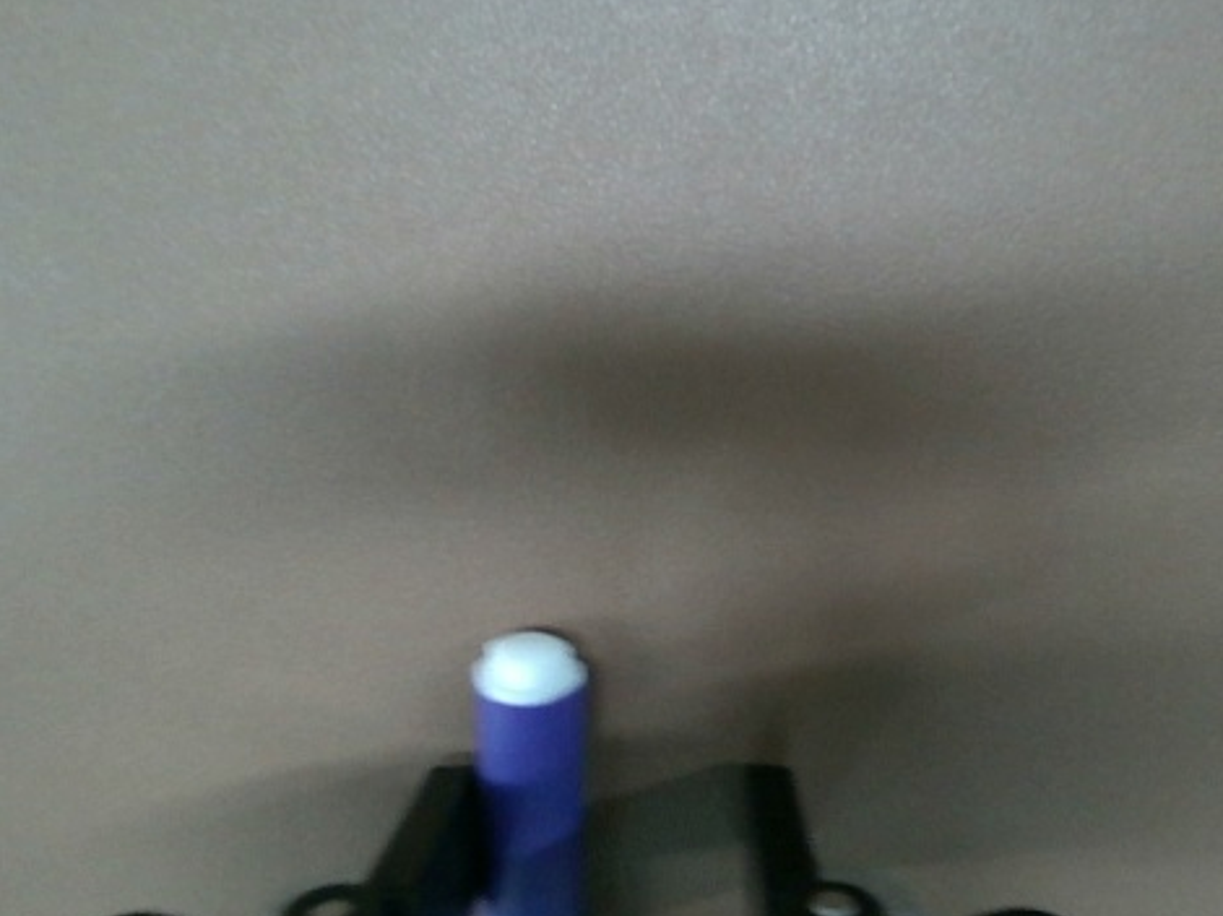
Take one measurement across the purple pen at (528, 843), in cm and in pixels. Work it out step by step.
Actual span ≈ 1.3 cm
Opposite edges: (490, 843), (581, 843)
Span in the image = 581 - 490 = 91 px
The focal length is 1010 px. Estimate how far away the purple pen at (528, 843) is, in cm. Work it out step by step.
Distance from the camera = focal length · actual span / span in the image = 1010 · 1.3 / 91 = 14.4 cm
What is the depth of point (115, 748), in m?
0.153
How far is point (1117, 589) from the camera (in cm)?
13.8
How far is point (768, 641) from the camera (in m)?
0.143
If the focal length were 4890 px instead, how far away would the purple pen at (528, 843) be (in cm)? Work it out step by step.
Distance from the camera = focal length · actual span / span in the image = 4890 · 1.3 / 91 = 69.9 cm
